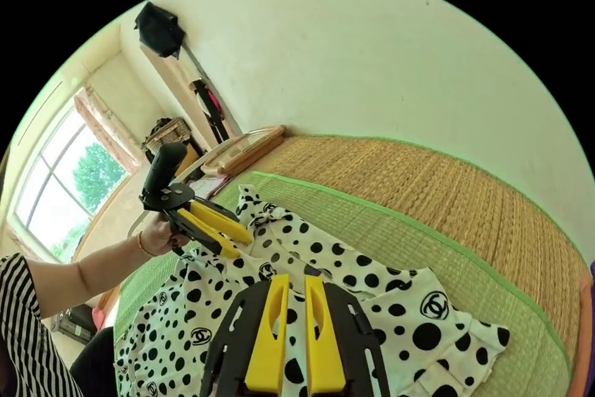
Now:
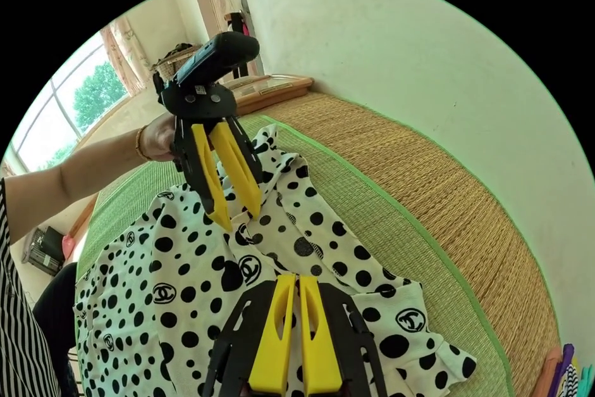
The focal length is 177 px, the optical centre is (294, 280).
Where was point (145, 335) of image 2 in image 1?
[187, 376]
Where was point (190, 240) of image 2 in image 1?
[217, 289]
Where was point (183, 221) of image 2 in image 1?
[207, 275]
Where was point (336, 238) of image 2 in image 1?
[338, 257]
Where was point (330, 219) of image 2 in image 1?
[328, 243]
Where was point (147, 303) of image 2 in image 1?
[186, 349]
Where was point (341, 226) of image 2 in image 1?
[338, 246]
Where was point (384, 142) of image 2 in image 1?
[359, 160]
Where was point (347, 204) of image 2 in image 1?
[341, 223]
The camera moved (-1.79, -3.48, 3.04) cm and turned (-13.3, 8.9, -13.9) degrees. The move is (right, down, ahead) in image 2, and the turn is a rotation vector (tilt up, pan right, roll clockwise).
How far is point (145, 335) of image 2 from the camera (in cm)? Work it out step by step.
Same point in image 1: (187, 376)
Lens distortion: too large to triangulate
Depth ~ 24.9 cm
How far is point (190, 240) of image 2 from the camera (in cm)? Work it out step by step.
Same point in image 1: (217, 289)
Lens distortion: too large to triangulate
Depth ~ 30.8 cm
